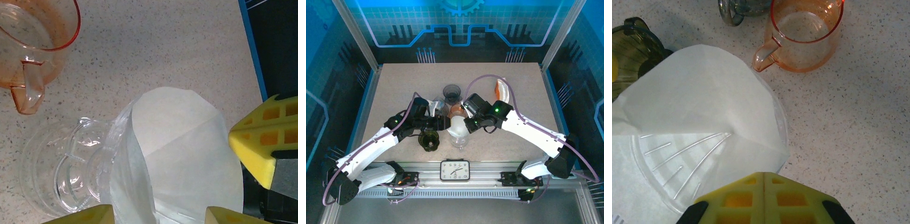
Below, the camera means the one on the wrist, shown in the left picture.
Sideways adjustment for the white paper coffee filter at (186, 150)?

For the white paper coffee filter at (186, 150): 19 mm to the right.

From the fingertips, how far forward (along the gripper axis) is the white paper coffee filter at (186, 150)?

Around 75 mm forward.

